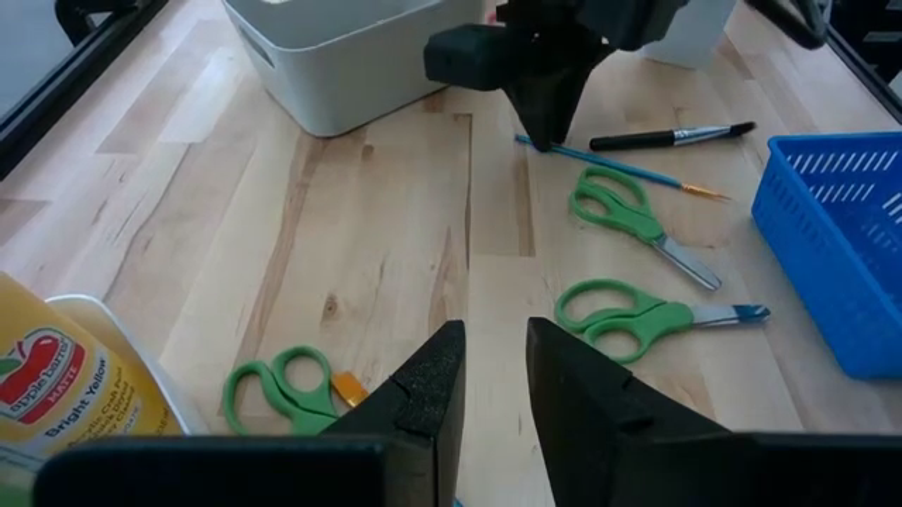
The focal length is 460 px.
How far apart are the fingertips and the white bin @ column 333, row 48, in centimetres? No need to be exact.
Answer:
28 cm
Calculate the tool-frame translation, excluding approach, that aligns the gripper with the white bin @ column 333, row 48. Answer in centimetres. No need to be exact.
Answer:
left 10 cm and up 8 cm
